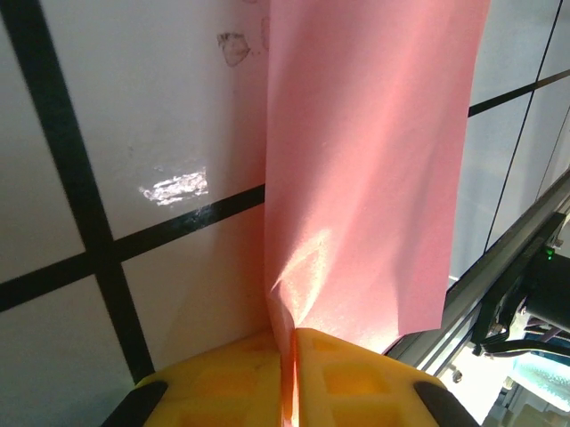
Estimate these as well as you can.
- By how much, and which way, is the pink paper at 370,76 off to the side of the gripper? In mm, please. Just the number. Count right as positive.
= +18
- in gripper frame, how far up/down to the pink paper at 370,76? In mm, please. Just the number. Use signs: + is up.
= +66
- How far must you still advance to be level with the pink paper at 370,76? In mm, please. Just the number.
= 13
